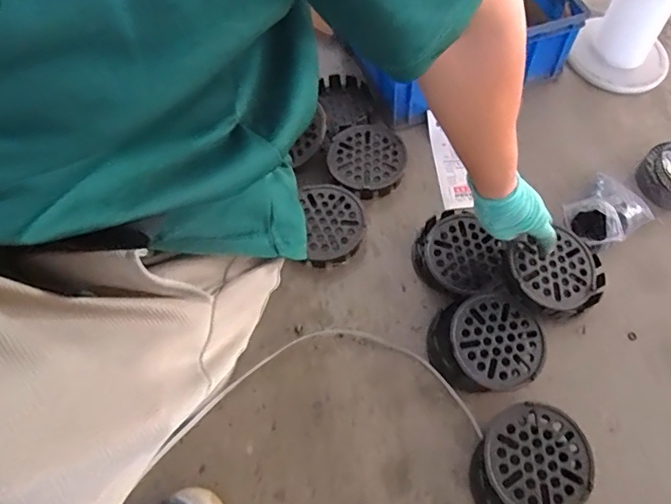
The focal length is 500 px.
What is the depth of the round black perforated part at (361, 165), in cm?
86.3
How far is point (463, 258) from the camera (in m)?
0.75
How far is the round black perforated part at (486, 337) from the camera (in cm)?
70.2
